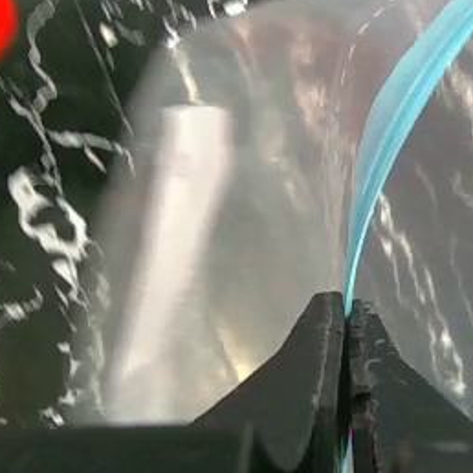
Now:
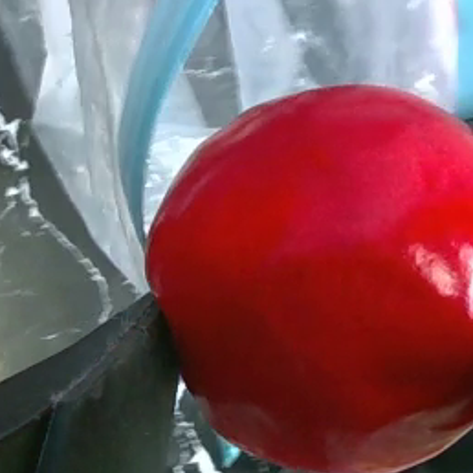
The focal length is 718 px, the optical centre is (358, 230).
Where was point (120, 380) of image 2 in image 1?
on the gripper
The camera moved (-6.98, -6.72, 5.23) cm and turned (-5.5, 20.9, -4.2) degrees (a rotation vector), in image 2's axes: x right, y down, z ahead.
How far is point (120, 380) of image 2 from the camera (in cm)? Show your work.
Match in image 1: it moves with the camera, so can't triangulate
Depth by eye ≈ 10.3 cm
